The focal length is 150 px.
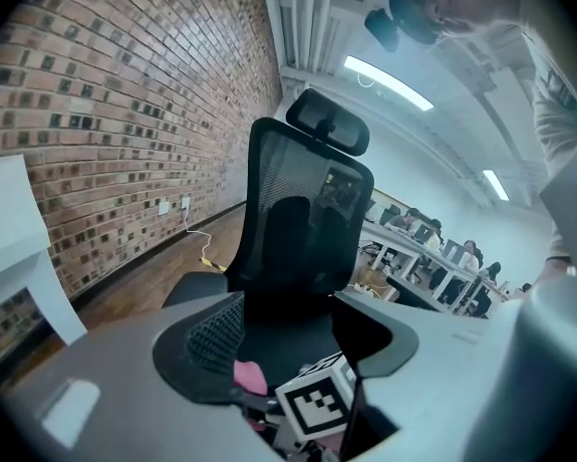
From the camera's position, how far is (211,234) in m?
1.539

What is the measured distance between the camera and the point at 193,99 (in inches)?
26.88

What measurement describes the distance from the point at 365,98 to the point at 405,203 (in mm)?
2294

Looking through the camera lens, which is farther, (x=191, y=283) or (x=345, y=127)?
(x=345, y=127)

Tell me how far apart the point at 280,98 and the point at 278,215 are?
297.0 centimetres

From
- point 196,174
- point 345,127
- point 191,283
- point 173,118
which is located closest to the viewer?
point 191,283

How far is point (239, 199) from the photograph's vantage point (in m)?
2.475

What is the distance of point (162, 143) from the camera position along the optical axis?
0.648 meters

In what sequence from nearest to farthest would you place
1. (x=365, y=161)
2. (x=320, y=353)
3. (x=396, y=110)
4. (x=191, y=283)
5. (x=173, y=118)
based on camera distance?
(x=191, y=283), (x=320, y=353), (x=173, y=118), (x=396, y=110), (x=365, y=161)

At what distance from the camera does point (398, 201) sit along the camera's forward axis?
2.830 m

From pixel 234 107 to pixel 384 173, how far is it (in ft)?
9.442

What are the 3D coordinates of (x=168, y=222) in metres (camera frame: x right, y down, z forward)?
(-0.936, -0.057, 0.996)

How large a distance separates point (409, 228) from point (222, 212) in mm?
2816

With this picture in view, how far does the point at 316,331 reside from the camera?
415mm

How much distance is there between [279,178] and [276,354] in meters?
0.476

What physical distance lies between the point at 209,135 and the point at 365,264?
2.749m

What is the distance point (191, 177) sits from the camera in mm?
1073

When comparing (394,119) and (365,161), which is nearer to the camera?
(394,119)

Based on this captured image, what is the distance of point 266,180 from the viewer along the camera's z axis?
414 millimetres

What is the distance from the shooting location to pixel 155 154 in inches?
25.15

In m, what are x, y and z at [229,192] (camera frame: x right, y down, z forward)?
(-0.820, -0.532, 1.974)

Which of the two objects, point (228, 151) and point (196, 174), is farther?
point (228, 151)

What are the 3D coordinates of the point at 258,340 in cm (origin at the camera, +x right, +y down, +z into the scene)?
(-7.6, 28.4, 34.1)
